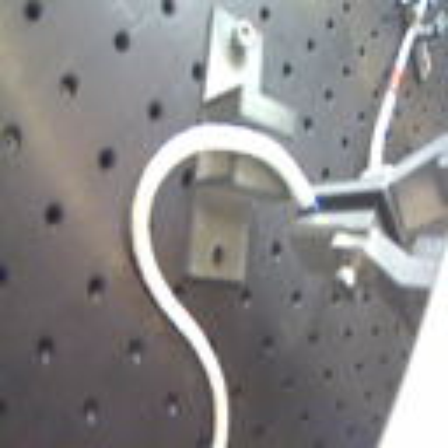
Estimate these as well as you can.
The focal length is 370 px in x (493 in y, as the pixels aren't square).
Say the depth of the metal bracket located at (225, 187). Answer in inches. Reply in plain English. Depth: 5 in.
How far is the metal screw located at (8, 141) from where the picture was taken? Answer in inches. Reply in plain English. The camera is 5 in from the metal screw located at (8, 141).
